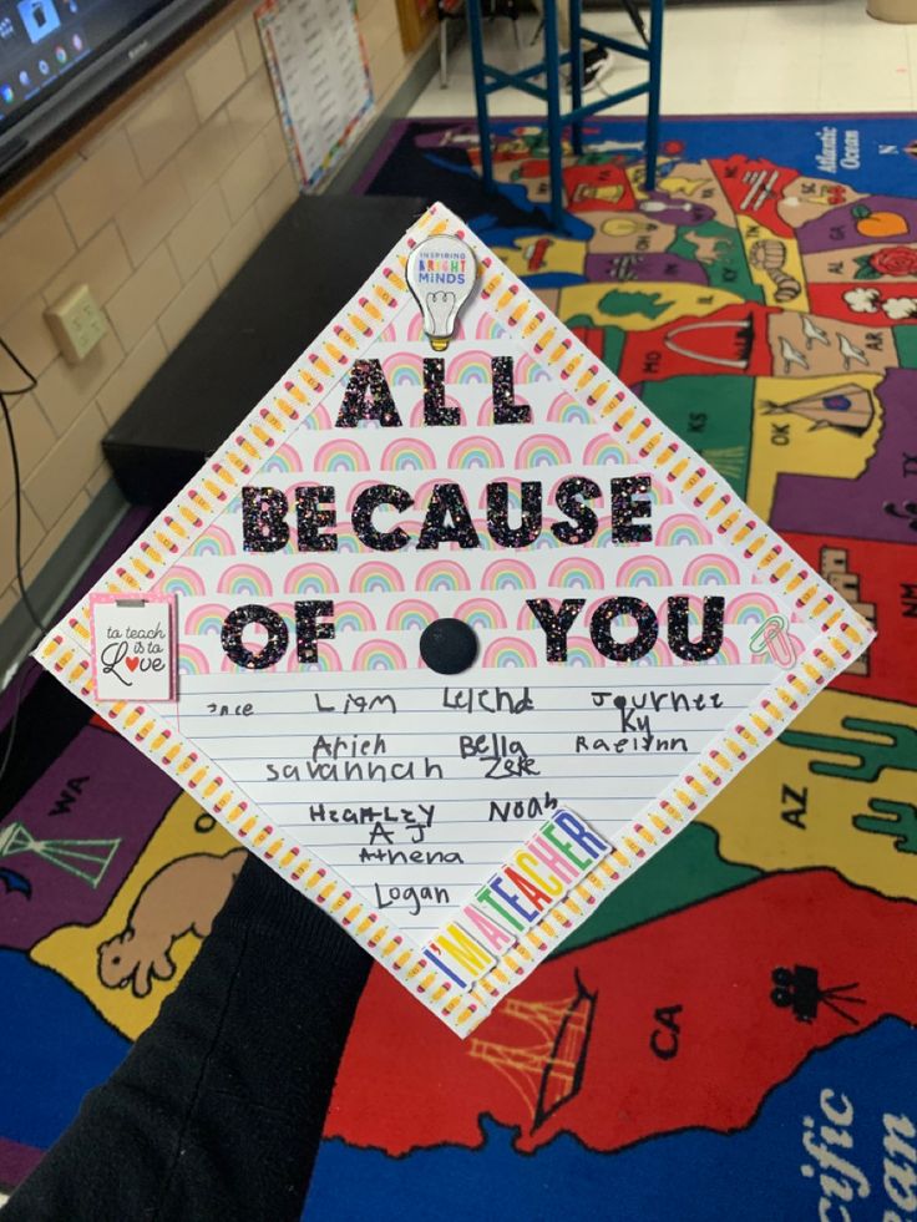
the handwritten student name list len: 23.1 centimetres
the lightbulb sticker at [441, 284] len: 4.5 centimetres
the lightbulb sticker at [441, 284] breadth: 2.5 centimetres
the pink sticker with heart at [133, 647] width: 3.4 centimetres
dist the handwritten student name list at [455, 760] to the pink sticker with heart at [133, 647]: 14.2 centimetres
